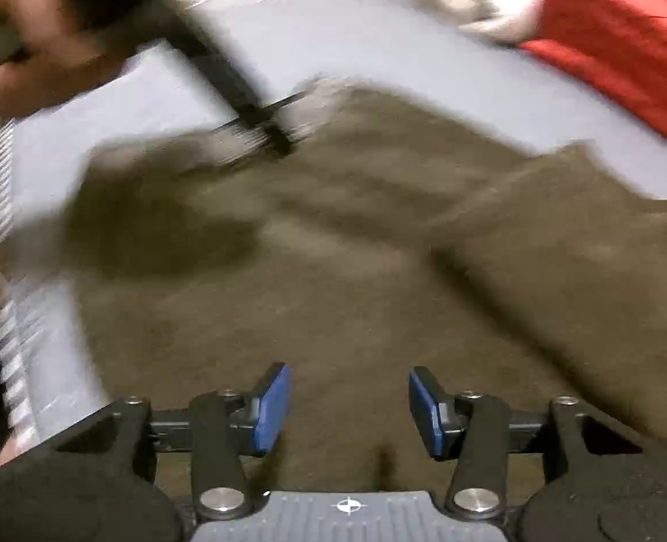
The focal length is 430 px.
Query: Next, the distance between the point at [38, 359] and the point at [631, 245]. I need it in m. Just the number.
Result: 0.394
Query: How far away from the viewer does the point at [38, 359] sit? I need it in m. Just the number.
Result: 0.210
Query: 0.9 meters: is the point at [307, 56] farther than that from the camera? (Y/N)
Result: N
